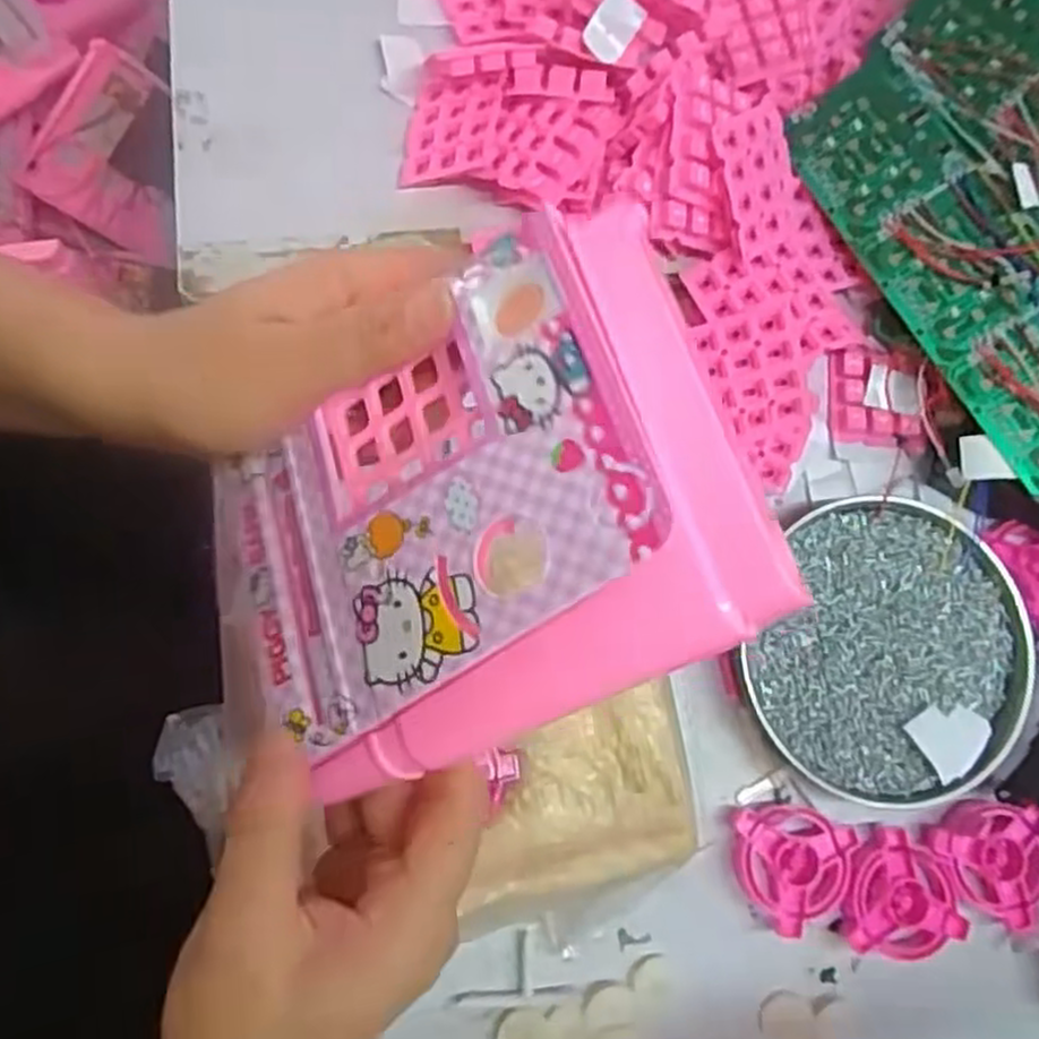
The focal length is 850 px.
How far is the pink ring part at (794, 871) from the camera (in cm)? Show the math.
Endpoints: (791, 804), (791, 939)
Real size ≈ 6.0 cm
Size in pixels = 939 − 804 = 135 px
Distance from the camera = focal length × real size ÷ size in pixels = 850 × 6.0 ÷ 135 = 37.8 cm
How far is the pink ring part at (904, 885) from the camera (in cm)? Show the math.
Endpoints: (902, 828), (902, 960)
Real size ≈ 5.9 cm
Size in pixels = 960 − 828 = 132 px
Distance from the camera = focal length × real size ÷ size in pixels = 850 × 5.9 ÷ 132 = 38.0 cm
